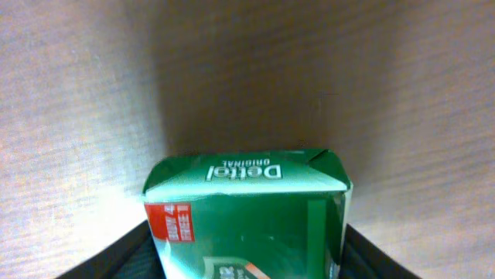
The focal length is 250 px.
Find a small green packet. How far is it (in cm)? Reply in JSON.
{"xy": [246, 209], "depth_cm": 6.3}
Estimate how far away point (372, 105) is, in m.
0.080
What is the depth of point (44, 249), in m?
0.108
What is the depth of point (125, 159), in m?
0.089
